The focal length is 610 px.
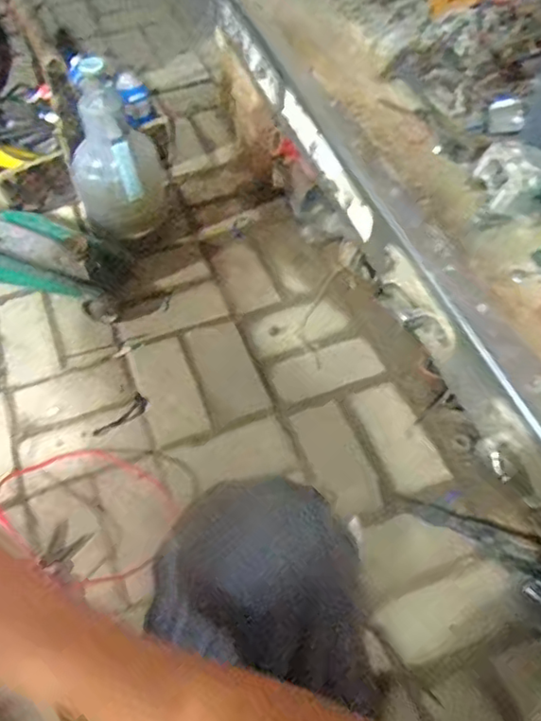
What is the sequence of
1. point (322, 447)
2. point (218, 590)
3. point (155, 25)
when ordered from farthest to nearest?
point (155, 25) → point (322, 447) → point (218, 590)

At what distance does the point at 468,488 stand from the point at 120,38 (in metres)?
1.356

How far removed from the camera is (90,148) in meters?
1.027

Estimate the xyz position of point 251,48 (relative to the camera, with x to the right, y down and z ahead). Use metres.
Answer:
(-0.034, -0.524, 1.049)

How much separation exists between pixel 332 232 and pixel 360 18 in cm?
33.0

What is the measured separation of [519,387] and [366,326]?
42.6 cm

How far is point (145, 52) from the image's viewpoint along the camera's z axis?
1.507 m

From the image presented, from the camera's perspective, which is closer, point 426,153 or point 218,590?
point 218,590

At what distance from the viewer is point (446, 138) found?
81.4 cm

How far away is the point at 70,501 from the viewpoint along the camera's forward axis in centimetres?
86.0

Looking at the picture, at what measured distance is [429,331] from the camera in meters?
0.727

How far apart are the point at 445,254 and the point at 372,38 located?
1.470ft

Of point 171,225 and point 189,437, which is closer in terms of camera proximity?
point 189,437

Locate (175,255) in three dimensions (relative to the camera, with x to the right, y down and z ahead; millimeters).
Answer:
(-174, -189, 1113)

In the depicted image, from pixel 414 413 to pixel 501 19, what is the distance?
0.576 metres

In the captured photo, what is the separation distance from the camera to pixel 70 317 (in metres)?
1.013

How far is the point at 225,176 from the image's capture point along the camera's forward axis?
1.264m

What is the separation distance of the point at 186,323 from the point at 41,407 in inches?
10.73

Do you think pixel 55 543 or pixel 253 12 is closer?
pixel 55 543

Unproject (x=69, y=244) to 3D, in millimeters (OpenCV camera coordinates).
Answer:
(-332, -191, 1002)

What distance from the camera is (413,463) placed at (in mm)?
880

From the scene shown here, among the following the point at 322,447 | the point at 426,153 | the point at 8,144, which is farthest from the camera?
the point at 8,144

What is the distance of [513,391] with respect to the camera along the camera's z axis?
2.063 ft
